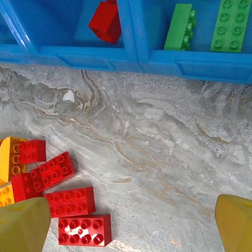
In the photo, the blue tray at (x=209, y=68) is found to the right of the gripper.
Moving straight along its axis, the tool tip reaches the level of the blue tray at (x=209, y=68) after 13.8 cm.
